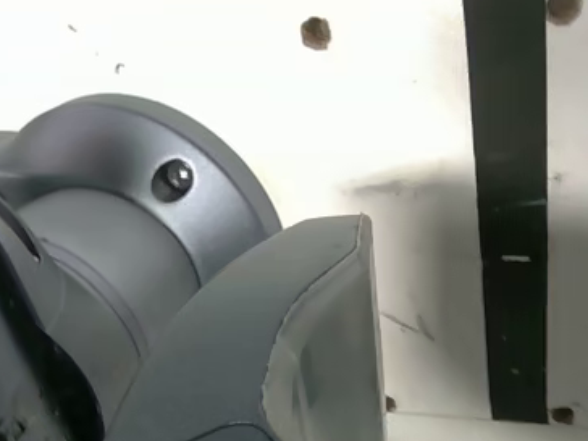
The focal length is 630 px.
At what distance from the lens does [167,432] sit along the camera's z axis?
7.5 cm

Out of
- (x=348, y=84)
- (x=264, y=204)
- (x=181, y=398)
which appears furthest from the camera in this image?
(x=264, y=204)

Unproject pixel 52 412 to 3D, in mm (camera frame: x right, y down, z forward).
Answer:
(-55, 44, 146)

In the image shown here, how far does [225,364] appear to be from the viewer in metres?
0.083

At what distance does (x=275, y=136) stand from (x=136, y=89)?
1.82 inches

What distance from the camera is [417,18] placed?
0.165m

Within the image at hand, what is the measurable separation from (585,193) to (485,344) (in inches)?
2.47

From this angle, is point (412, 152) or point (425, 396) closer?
point (412, 152)

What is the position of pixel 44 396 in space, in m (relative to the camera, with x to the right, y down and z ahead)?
(-0.056, 0.040, 0.145)

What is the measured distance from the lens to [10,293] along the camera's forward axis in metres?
0.137

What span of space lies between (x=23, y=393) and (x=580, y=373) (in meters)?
0.164

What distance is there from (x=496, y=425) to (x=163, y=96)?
16.0 cm

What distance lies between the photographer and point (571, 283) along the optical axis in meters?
0.183

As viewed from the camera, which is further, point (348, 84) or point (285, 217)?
point (285, 217)

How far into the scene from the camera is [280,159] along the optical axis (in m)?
0.199

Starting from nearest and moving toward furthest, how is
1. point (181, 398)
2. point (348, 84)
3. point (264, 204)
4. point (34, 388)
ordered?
point (181, 398) < point (34, 388) < point (348, 84) < point (264, 204)

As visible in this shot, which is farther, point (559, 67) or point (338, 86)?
point (338, 86)

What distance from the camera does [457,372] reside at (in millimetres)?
213

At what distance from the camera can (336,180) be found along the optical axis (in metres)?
0.195

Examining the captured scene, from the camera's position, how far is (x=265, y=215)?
203 mm

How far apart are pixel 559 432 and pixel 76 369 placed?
162 millimetres

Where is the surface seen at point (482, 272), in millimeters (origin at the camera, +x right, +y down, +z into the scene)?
(59, 16, 192)

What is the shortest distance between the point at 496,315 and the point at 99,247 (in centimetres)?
12.2
